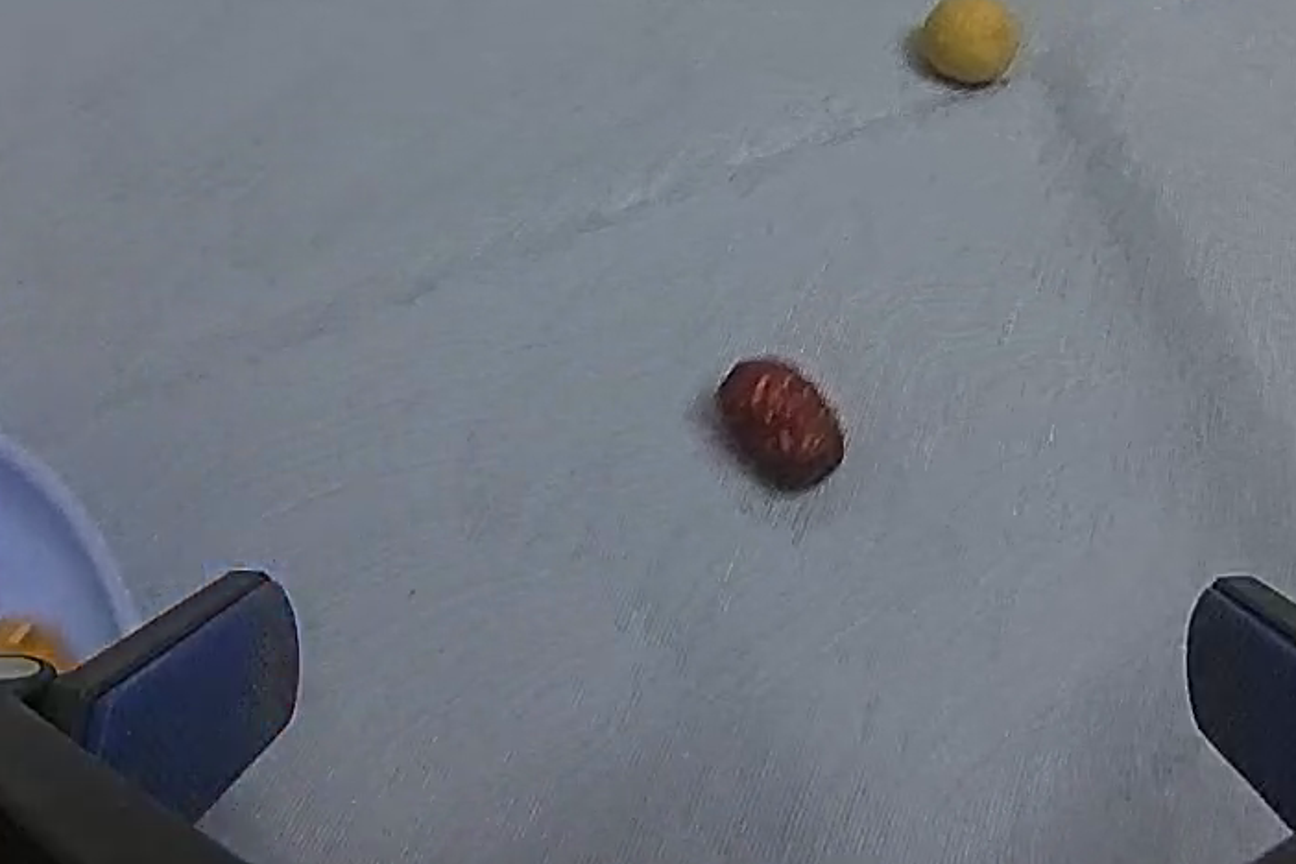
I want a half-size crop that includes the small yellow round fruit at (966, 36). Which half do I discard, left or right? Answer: left
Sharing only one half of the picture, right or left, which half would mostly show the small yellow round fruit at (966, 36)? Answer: right
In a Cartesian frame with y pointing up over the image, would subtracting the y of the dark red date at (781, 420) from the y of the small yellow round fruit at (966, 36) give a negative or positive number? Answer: positive
